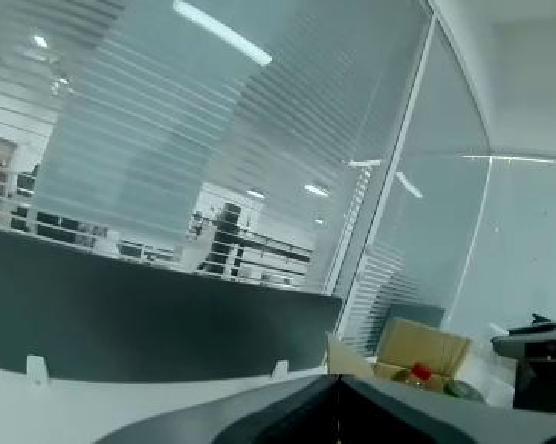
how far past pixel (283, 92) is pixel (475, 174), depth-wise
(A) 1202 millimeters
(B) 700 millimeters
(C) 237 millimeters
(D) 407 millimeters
B
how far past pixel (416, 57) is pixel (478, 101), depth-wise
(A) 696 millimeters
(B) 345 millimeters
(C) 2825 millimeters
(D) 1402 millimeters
B
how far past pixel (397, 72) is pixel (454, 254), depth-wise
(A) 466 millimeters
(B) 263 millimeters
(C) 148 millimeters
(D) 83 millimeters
A
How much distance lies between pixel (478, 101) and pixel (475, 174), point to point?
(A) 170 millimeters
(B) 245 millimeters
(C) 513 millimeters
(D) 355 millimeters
C
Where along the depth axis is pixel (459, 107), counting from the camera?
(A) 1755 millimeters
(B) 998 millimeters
B
